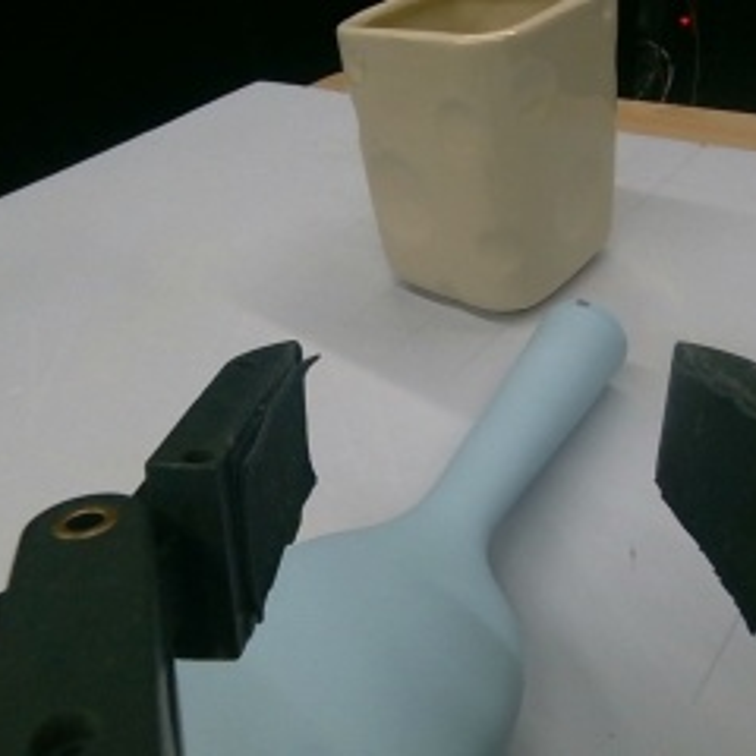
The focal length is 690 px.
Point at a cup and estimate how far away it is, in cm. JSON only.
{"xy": [489, 143], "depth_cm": 22.7}
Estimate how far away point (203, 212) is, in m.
0.395
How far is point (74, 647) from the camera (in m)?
0.053
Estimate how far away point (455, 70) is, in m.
0.213
